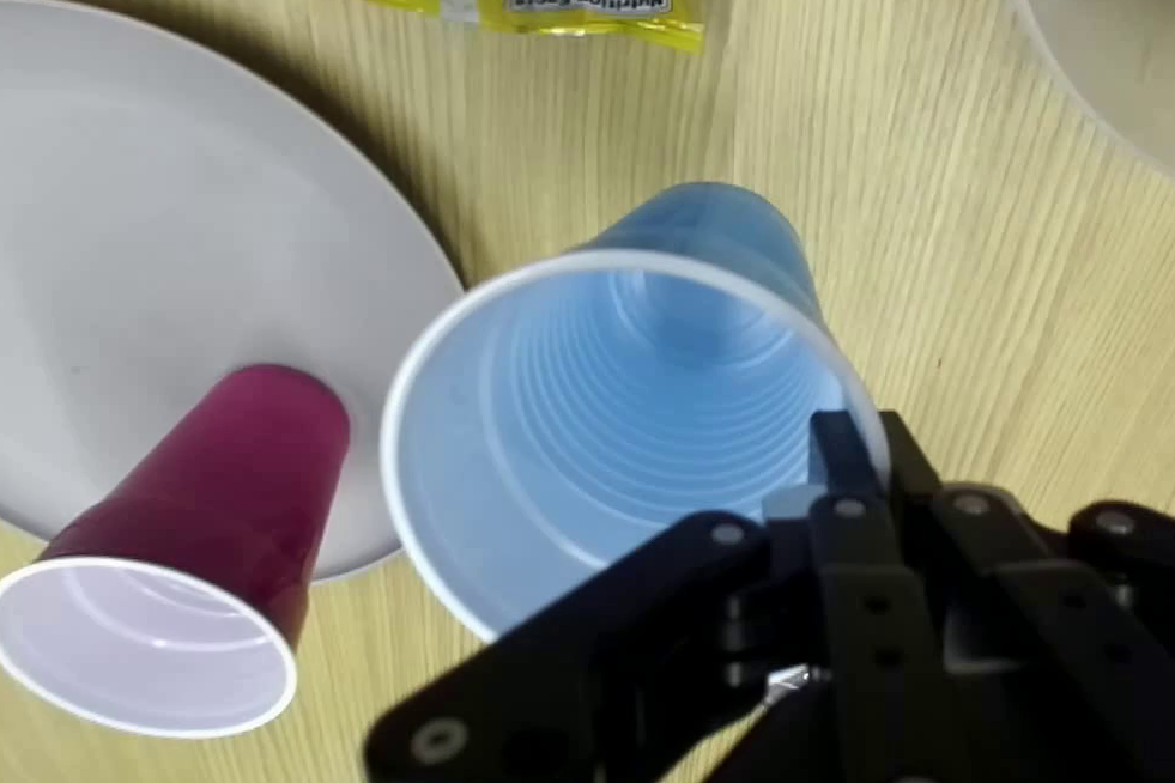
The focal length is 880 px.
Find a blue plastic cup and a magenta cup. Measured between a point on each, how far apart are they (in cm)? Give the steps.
Blue plastic cup: at (611, 389), depth ~ 23.2 cm
Magenta cup: at (143, 626), depth ~ 29.8 cm
Gap in the image plane ~ 18.4 cm
Depth gap = 29.8 - 23.2 = 6.6 cm
Total distance = sqrt(gap in the image plane**2 + depth gap**2) = sqrt(18.4**2 + 6.6**2) = 19.5 cm
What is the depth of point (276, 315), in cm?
34.9
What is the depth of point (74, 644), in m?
0.290
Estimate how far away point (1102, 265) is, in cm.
32.9
